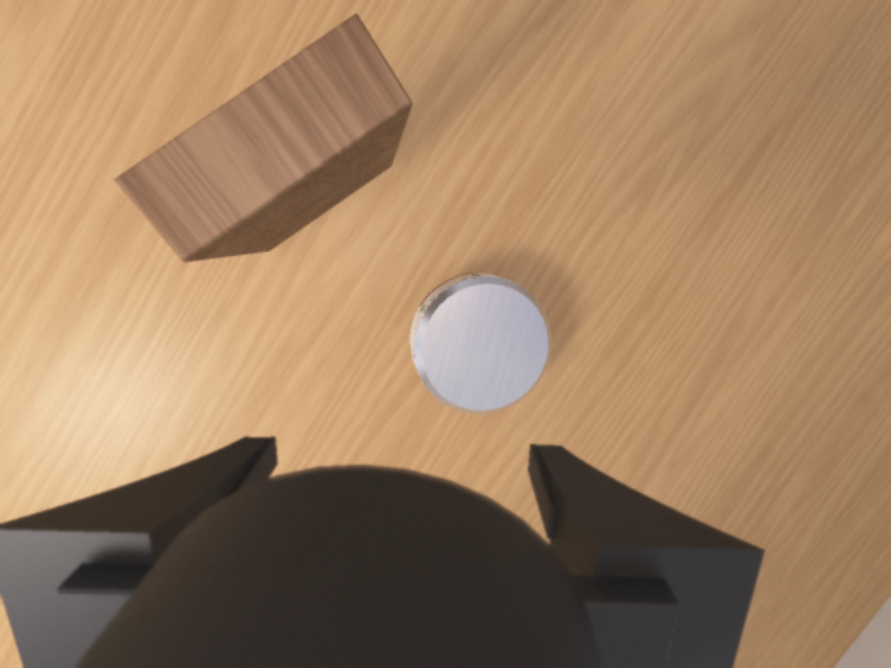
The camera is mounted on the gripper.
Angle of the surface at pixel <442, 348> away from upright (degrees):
90
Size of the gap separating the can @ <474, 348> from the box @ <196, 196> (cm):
7.4
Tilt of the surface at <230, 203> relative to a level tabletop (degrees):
0
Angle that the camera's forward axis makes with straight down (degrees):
15
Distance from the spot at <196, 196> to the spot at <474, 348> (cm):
16.9
